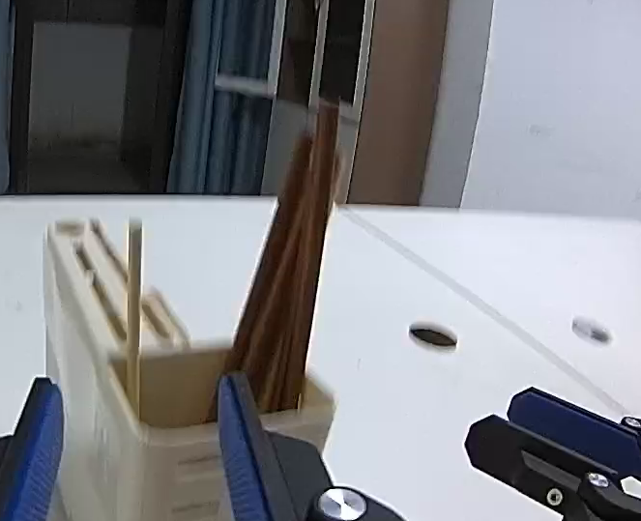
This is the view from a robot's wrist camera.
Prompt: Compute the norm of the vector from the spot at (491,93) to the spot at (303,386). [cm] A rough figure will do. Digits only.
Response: 242

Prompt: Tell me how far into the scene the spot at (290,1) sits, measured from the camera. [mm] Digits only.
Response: 2907

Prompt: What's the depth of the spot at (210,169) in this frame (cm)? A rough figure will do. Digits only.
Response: 334

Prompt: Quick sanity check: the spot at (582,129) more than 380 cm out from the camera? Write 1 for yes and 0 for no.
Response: 0

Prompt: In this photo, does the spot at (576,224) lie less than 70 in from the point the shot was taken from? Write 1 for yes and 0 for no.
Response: 1

